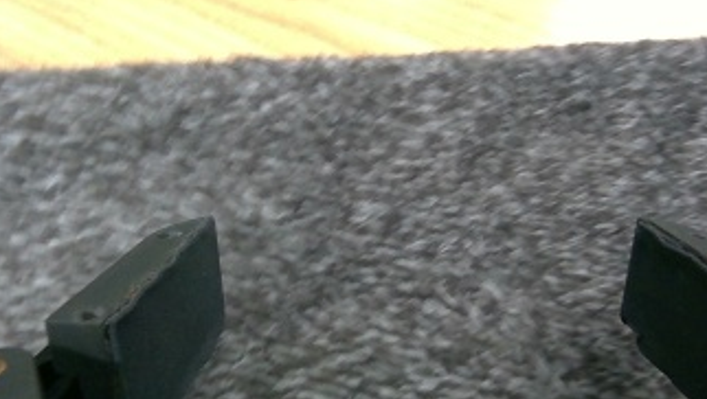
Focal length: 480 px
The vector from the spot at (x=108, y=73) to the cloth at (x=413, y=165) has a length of 10.2 cm.
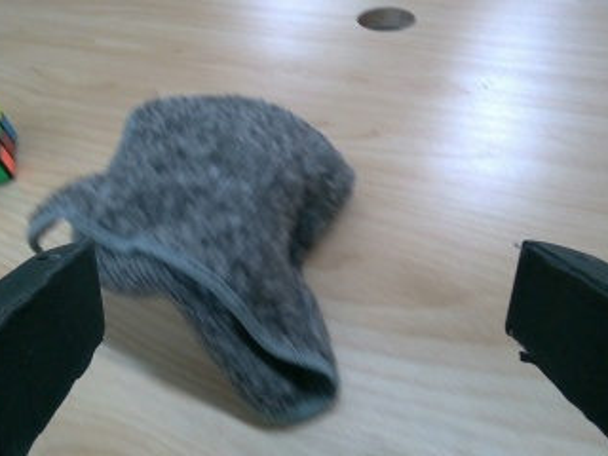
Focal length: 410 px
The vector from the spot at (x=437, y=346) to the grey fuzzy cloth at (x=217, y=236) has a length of 9.8 cm.
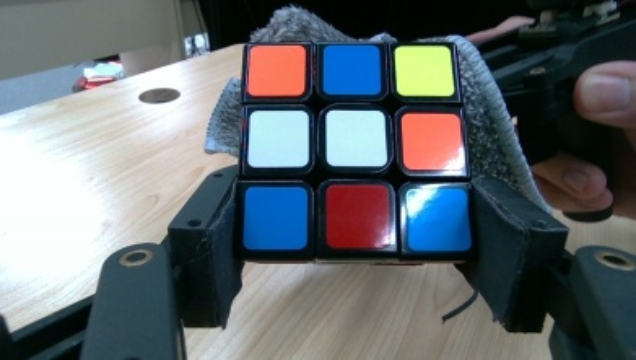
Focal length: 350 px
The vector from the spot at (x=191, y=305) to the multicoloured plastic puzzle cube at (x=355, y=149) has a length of 5.3 cm.
